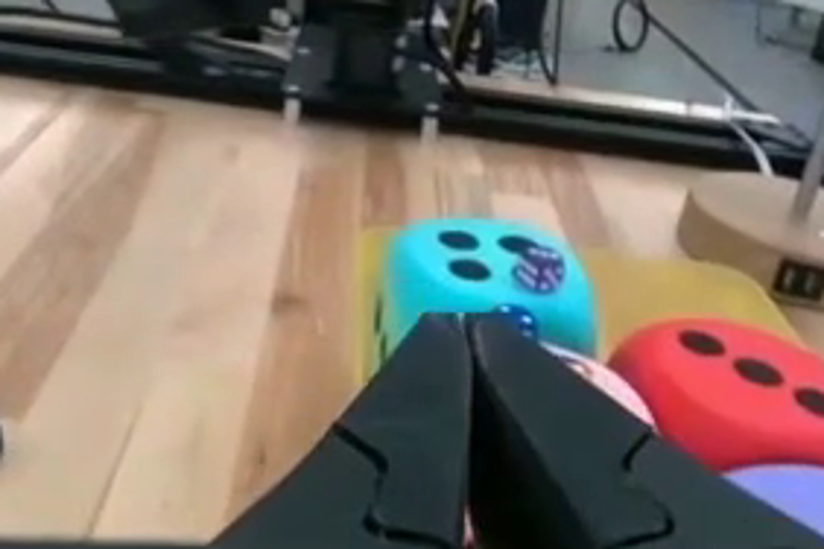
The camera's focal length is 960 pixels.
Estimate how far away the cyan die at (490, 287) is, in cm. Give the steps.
Physical span: about 8.0 cm
Edges: (380, 291), (587, 285)
Span in pixels = sqrt((587 - 380)^2 + (291 - 285)^2) = 207 px
Distance from the camera = focal length * physical span / span in pixels = 960 * 8.0 / 207 = 37.1 cm
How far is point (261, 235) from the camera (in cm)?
55.9
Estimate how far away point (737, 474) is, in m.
0.287
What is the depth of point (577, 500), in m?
0.065
